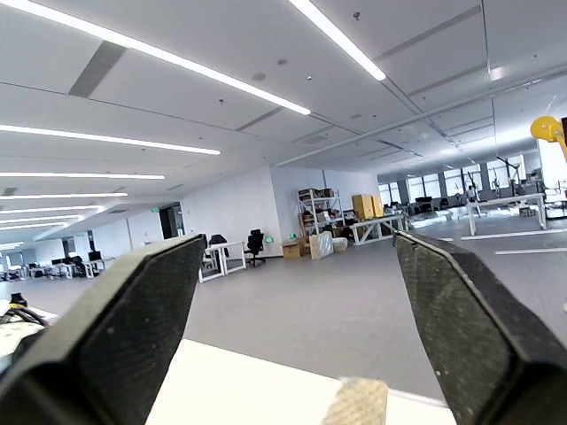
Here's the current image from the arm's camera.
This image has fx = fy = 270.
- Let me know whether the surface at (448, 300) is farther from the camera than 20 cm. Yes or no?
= no
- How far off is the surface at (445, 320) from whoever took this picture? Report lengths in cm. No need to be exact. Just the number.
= 7
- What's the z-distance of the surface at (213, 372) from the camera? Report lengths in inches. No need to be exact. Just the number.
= 23
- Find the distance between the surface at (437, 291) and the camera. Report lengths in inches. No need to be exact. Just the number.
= 3
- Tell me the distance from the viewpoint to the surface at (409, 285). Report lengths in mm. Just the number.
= 88
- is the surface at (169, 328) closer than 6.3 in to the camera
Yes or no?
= yes
